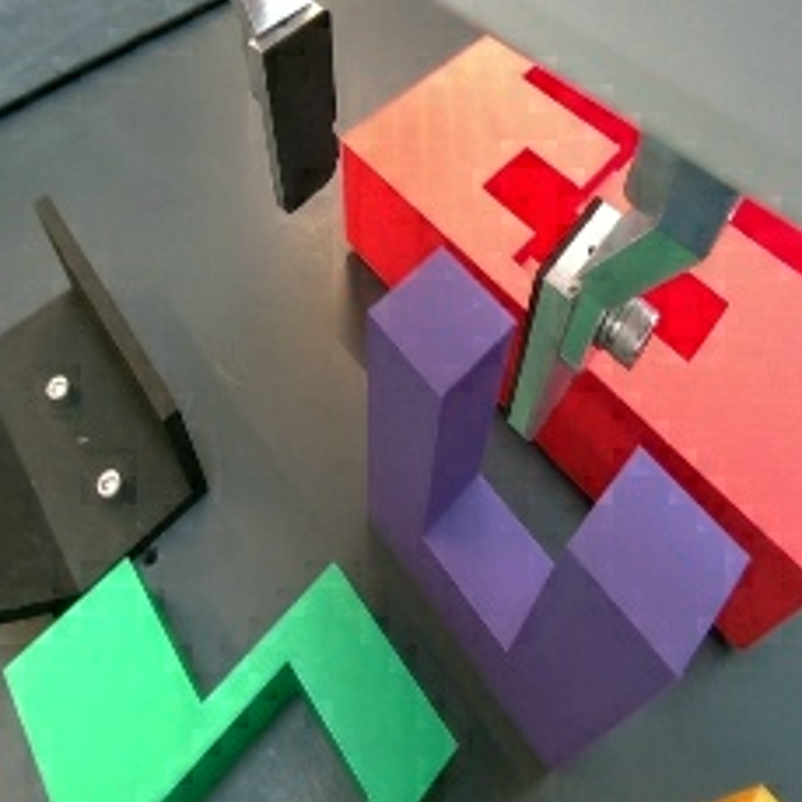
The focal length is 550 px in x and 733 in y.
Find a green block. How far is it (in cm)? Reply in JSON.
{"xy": [124, 740], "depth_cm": 16.8}
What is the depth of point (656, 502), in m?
0.128
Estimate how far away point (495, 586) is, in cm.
18.6
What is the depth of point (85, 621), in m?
0.184
